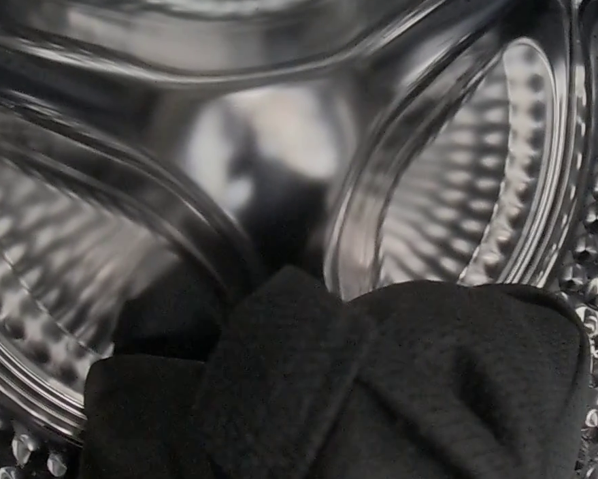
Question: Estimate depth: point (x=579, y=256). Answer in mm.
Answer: 230mm from the camera.

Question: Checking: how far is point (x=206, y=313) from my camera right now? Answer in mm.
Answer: The depth is 218mm.

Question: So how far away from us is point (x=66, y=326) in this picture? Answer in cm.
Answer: 22.1cm, roughly.

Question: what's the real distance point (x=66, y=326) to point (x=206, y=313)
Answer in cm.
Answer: Best guess: 10.1cm.

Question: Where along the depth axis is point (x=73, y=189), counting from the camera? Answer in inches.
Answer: I'd estimate 7.1in.

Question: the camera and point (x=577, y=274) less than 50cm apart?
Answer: yes

